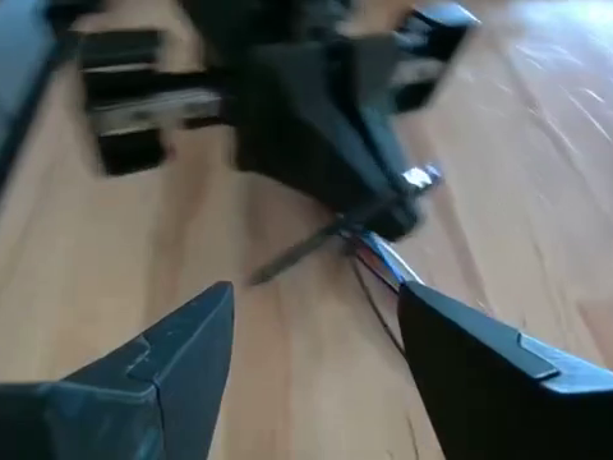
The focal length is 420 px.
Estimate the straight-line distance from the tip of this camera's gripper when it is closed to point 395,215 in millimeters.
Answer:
55

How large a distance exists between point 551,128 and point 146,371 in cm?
31.6

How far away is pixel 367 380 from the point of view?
0.191 meters

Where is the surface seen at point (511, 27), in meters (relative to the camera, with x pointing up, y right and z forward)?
(0.175, 0.177, 0.366)

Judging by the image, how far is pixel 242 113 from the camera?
16.3 centimetres

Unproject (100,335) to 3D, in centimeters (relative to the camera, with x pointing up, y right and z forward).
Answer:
(-5.2, -10.2, 19.7)

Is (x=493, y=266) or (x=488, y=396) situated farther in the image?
(x=493, y=266)

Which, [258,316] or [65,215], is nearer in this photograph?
[258,316]

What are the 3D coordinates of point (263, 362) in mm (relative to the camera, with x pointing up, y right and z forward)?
(-62, -20, 193)

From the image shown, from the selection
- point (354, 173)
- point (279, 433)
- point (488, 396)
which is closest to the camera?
point (488, 396)

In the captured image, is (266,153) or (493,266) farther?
(493,266)

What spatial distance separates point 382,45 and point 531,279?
0.145m

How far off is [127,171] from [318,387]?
0.417 ft

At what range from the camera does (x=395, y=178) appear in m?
0.155

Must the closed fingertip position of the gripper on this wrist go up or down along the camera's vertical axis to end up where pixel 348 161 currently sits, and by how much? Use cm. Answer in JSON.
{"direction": "up", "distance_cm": 4.4}

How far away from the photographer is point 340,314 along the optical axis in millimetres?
209

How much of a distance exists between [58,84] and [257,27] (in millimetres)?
222

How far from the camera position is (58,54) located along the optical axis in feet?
1.072

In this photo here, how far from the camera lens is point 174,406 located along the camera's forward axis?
6.0 cm

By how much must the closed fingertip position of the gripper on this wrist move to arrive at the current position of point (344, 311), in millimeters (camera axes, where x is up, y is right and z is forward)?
(-22, 15, 101)

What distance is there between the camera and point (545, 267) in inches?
9.02

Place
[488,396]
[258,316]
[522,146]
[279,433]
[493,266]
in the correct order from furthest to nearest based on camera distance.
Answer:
1. [522,146]
2. [493,266]
3. [258,316]
4. [279,433]
5. [488,396]

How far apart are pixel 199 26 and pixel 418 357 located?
0.169m

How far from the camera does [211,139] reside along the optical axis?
10.90 inches

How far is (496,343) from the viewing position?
7.3 centimetres

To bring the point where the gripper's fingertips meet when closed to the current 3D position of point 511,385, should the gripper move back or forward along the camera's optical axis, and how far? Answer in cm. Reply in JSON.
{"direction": "back", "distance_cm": 4.5}

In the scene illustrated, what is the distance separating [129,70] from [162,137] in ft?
0.113
